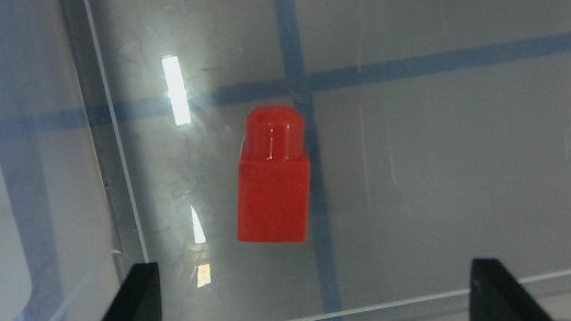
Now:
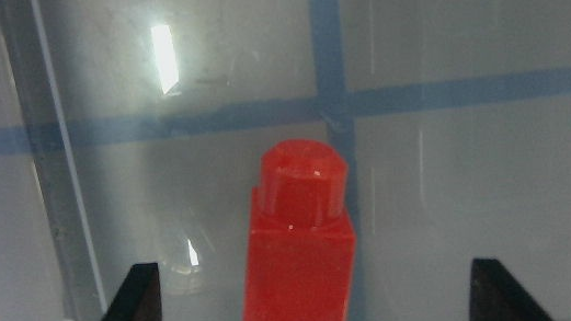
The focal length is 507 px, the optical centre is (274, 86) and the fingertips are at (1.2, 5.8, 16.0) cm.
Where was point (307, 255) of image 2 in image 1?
[278, 176]
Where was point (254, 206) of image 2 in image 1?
[243, 149]
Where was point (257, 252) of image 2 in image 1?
[245, 175]
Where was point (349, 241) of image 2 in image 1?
[305, 166]
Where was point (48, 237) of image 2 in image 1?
[101, 188]
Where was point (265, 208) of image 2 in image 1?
[250, 149]
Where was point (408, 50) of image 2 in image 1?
[349, 42]
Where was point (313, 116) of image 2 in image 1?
[283, 92]
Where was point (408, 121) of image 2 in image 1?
[352, 93]
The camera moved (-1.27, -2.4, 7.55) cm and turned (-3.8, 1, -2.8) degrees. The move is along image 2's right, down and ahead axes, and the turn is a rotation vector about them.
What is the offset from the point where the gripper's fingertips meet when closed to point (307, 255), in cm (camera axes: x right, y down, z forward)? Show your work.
In image 1: (278, 176)
Lens distortion: small
With the camera's turn undone = (278, 176) rotated by (3.8, -1, 2.8) degrees = (266, 142)
Disparity in y = 142 - 255 = -113 px
Pixels from centre = 142 - 86 = 56 px
Depth = (focal length · move down - pixels from centre · move ahead) / disparity = (507 · (-2.4) - 56 · 7.55) / (-113) = (-1216.8 - 422.8) / (-113) = -1639.6 / (-113) = 14.5 cm
Right of the camera = (x - centre x) · depth / focal length = (307 - 274) · 14.5 / 507 = 0.9 cm
Down from the camera = (y - centre y) · depth / focal length = (255 - 86) · 14.5 / 507 = 4.8 cm
Offset = (right, down, depth) - fingertips = (0.9, 4.8, 14.5) - (1.2, 5.8, 16.0) = (-0.3, -1.0, -1.5) cm
If I closed now, would that point be between the fingertips? maybe
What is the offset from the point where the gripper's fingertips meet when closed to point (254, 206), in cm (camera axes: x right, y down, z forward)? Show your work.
In image 1: (243, 149)
Lens distortion: small
With the camera's turn undone = (243, 149) rotated by (3.8, -1, 2.8) degrees = (232, 113)
Disparity in y = 113 - 206 = -93 px
Pixels from centre = 113 - 86 = 27 px
Depth = (focal length · move down - pixels from centre · move ahead) / disparity = (507 · (-2.4) - 27 · 7.55) / (-93) = (-1216.8 - 203.85) / (-93) = -1420.65 / (-93) = 15.3 cm
Right of the camera = (x - centre x) · depth / focal length = (254 - 274) · 15.3 / 507 = -0.6 cm
Down from the camera = (y - centre y) · depth / focal length = (206 - 86) · 15.3 / 507 = 3.6 cm
Offset = (right, down, depth) - fingertips = (-0.6, 3.6, 15.3) - (1.2, 5.8, 16.0) = (-1.8, -2.2, -0.7) cm
If I closed now, would that point be between the fingertips? no
